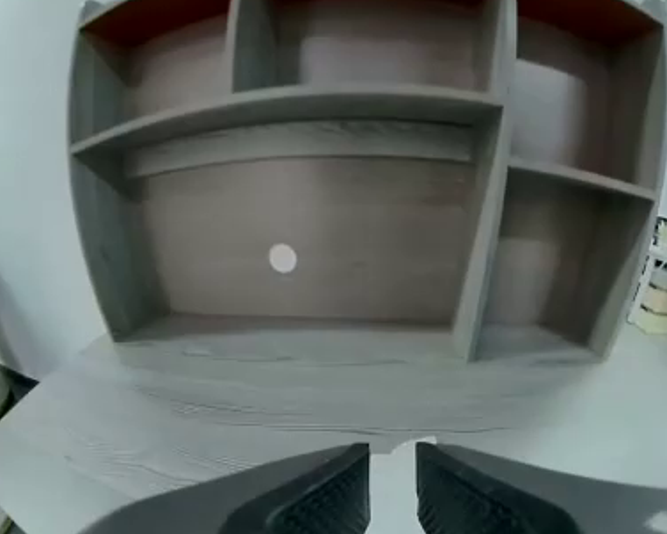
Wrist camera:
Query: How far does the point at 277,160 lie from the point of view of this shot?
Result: ~0.425 metres
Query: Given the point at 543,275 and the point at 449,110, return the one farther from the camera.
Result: The point at 543,275
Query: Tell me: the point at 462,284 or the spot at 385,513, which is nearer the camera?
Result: The spot at 385,513
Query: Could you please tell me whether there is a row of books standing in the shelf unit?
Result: No, there are no books in the shelf unit.
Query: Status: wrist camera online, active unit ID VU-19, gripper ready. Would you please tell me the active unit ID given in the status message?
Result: The active unit ID is VU-19.
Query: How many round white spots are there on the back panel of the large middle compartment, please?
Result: Just one
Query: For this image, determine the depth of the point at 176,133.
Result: ~0.396 metres
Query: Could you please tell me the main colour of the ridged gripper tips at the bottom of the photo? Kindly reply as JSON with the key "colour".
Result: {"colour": "black"}
